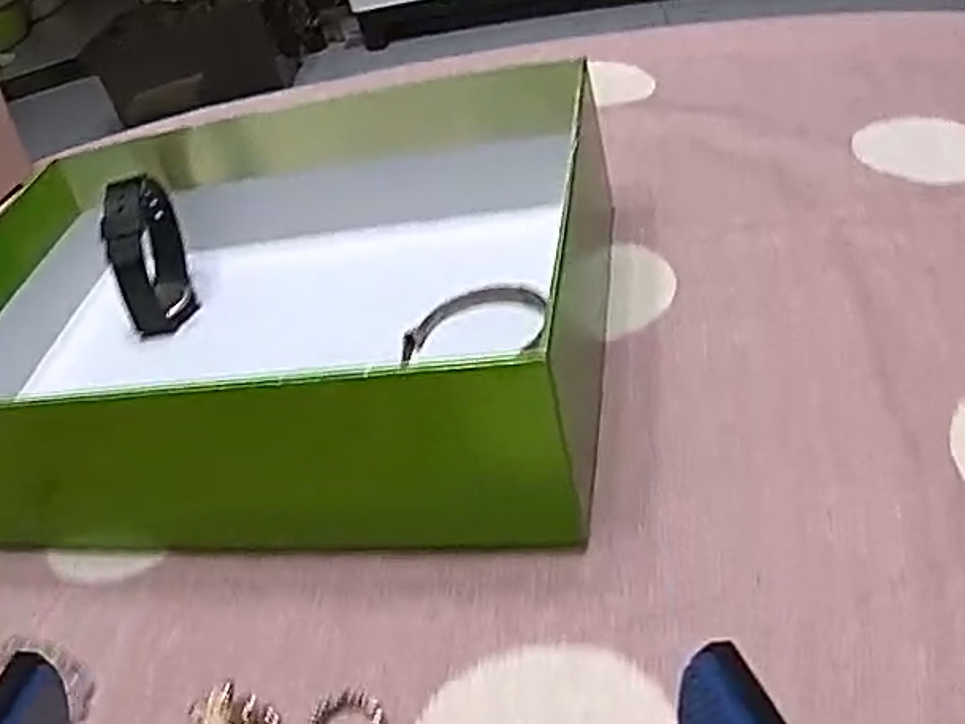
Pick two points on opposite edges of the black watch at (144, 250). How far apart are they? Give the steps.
True span ~ 7.6 cm
Edges: (127, 176), (164, 333)
Apparent span = sqrt((164 - 127)**2 + (333 - 176)**2) = 161 px
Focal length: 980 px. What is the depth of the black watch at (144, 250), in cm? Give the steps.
Distance = focal length * true span / apparent span = 980 * 7.6 / 161 = 46.3 cm
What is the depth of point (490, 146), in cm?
42.4
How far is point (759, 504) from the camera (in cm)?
28.2
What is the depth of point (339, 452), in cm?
28.2
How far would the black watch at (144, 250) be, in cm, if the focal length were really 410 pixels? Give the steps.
Distance = focal length * true span / apparent span = 410 * 7.6 / 161 = 19.4 cm
